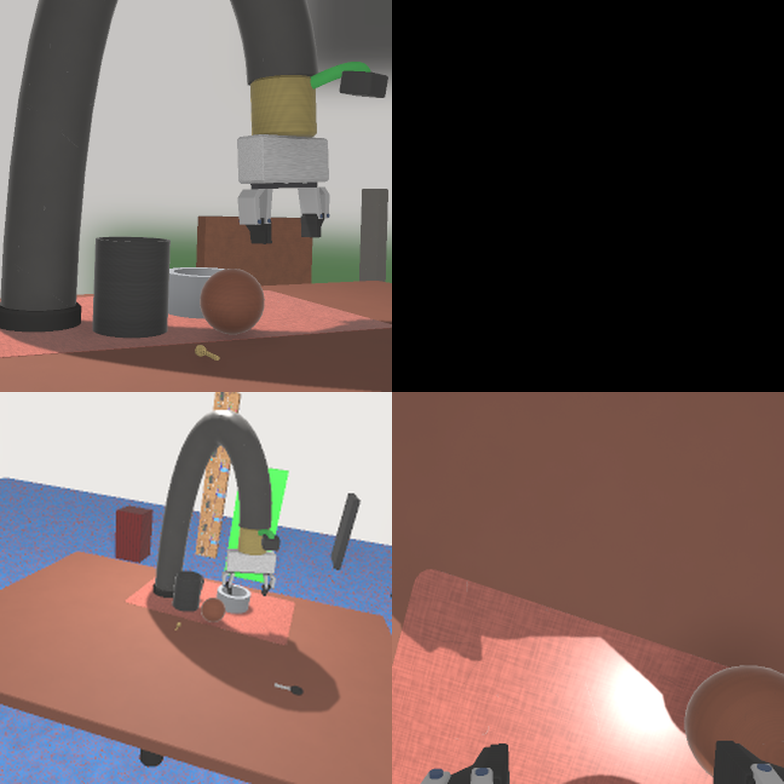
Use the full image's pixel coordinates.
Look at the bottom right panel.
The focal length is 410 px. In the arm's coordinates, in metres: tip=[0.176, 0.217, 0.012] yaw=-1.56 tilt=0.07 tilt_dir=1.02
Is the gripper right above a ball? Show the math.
Ball: pixel (755, 718)
Spot straight below the gripper: (597, 695)
Offset right in the picture ≈ 0.069 m
Offset up in the picture ≈ 0.008 m, after correcting for the viewing angle (in raw pixels, the point is below the landing spot)
Picture right, in the arm's axes = (cos(yaw), sin(yaw)) = (cos(-1.56), sin(-1.56)) = (0.011, -1.000)
Picture up, in the arm's axes = (-sin(yaw), cos(yaw)) = (1.000, 0.011)
Move = offset right × picture right + offset up × picture up = 0.069 × (0.011, -1.000) + 0.008 × (1.000, 0.011) = (0.009, -0.069) m
Goal = tip + move = (0.176, 0.217) + (0.009, -0.069) = (0.185, 0.148) m
Length of the move = √(0.009² + (-0.069)²) = 0.070 m
Lined up (within 0.02 m)? 0.070 ≥ 0.02, so no
